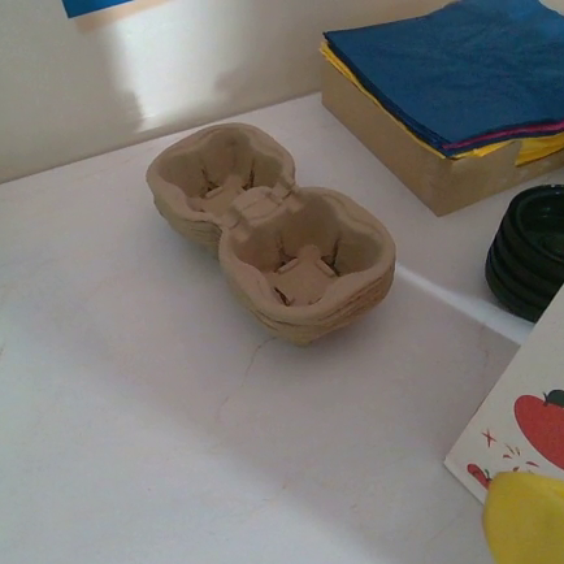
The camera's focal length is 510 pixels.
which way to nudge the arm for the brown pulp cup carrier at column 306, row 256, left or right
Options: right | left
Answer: right
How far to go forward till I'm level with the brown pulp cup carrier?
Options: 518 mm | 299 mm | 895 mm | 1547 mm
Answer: 299 mm
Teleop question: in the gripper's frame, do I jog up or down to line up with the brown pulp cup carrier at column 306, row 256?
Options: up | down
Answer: down
